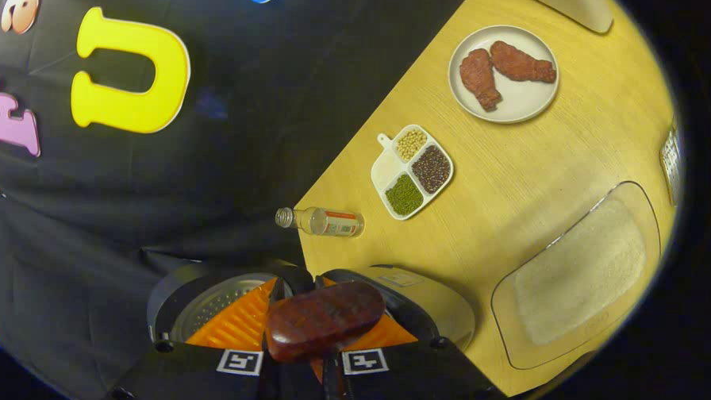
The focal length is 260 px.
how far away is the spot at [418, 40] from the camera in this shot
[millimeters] 453 millimeters
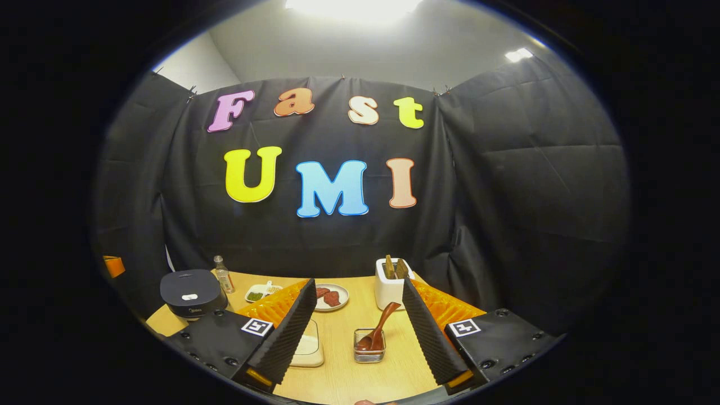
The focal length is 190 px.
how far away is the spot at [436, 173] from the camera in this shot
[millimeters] 1020 millimeters
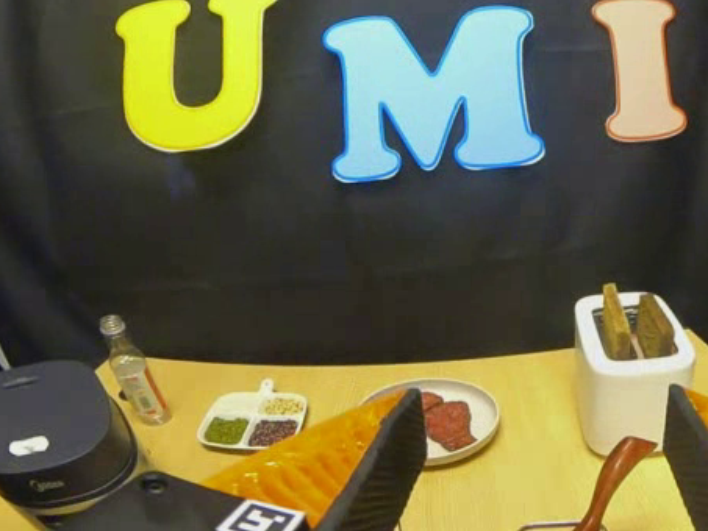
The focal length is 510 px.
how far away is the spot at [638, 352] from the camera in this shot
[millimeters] 509 millimeters
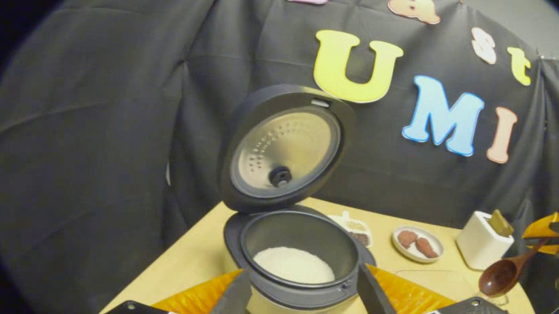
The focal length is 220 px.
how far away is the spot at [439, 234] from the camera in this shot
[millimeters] 716 millimeters
